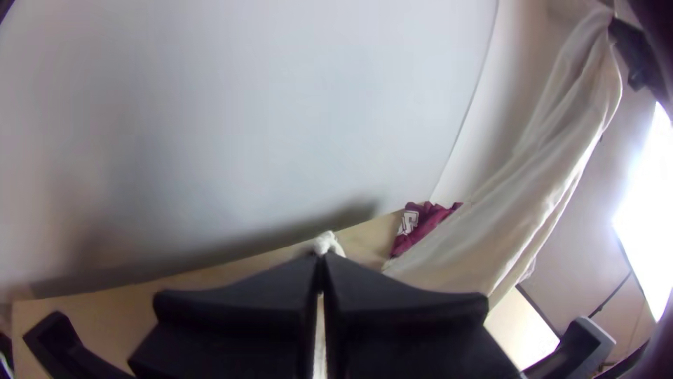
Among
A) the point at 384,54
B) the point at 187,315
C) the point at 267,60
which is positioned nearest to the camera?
the point at 187,315

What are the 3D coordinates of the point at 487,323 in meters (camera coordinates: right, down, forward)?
(0.362, 0.278, 0.373)

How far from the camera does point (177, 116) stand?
0.324 meters

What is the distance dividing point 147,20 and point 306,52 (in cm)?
27.5

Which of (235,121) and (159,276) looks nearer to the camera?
(235,121)

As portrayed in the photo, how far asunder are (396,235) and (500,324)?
0.349 m

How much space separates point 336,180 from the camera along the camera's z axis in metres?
0.618

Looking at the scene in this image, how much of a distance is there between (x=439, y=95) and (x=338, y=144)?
375 mm

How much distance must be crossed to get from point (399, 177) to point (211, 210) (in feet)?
1.902

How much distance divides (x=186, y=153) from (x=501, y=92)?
1.248 metres

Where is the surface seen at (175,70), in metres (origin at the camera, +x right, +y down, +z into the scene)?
(-0.215, -0.185, 0.280)

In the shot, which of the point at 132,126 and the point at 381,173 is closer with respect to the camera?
the point at 132,126

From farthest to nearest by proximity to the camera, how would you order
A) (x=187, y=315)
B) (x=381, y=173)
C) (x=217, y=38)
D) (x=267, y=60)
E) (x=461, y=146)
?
1. (x=461, y=146)
2. (x=381, y=173)
3. (x=267, y=60)
4. (x=217, y=38)
5. (x=187, y=315)

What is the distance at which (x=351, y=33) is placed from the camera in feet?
1.265

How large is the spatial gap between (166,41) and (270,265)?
1.396ft

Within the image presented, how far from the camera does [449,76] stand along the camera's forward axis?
1.957ft

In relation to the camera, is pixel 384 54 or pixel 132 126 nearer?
pixel 132 126

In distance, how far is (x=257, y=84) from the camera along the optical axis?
1.206ft

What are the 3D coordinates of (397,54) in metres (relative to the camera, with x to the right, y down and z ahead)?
(0.177, -0.319, 0.466)

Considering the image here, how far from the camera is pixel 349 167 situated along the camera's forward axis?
614 millimetres

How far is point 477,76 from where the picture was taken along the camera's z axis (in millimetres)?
671

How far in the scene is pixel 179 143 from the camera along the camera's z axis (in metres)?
0.354

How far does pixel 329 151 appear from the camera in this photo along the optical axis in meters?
0.545
